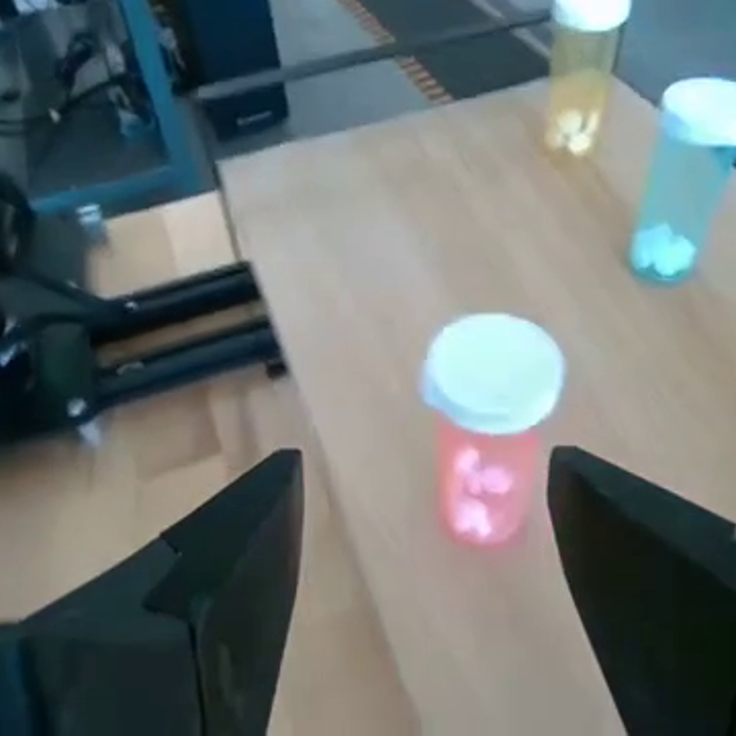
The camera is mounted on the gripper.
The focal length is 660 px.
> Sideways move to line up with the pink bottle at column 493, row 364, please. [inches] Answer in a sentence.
With respect to the gripper tips, the lateral displacement of the pink bottle at column 493, row 364 is 0.5 in right.
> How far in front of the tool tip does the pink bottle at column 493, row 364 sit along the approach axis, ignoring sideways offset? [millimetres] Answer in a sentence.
The approach-axis offset between the TCP and the pink bottle at column 493, row 364 is 31 mm.
